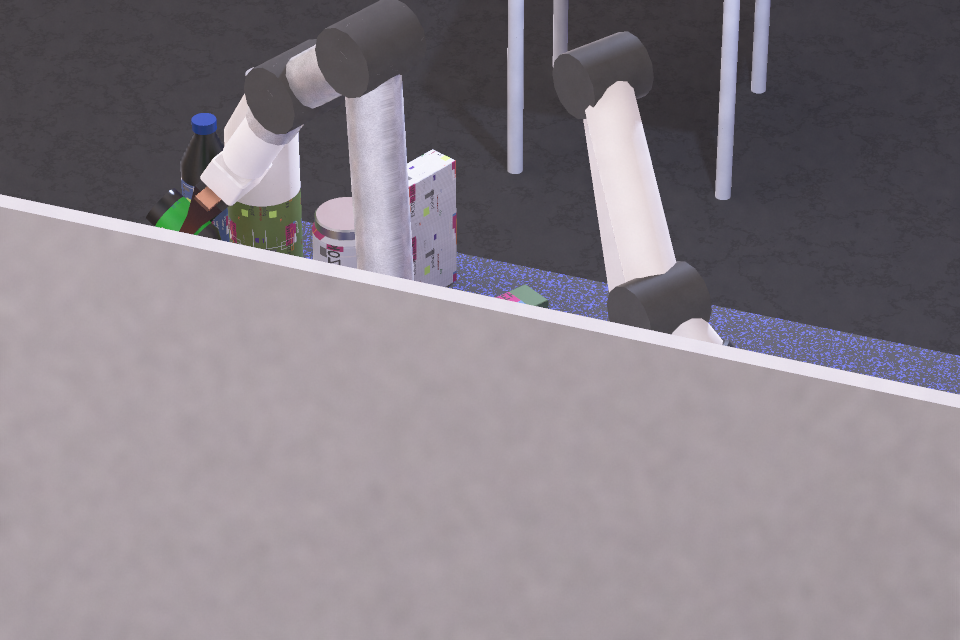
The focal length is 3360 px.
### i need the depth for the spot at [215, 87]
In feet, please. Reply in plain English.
Looks like 20.7 ft.

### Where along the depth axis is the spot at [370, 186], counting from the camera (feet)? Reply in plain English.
11.9 ft or so.

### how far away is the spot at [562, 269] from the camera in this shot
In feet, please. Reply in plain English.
I'd estimate 19.0 ft.

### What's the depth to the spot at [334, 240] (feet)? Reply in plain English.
Roughly 13.0 ft.

